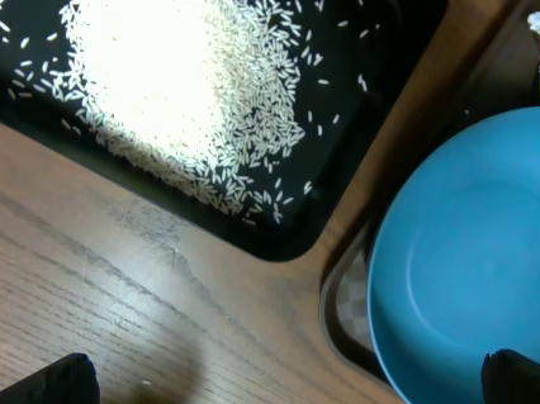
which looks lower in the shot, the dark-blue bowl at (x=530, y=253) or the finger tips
the finger tips
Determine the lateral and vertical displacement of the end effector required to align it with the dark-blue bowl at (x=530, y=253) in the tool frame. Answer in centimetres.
16.9 cm to the right and 6.8 cm down
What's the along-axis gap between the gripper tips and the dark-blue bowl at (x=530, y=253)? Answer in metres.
approximately 0.176 m
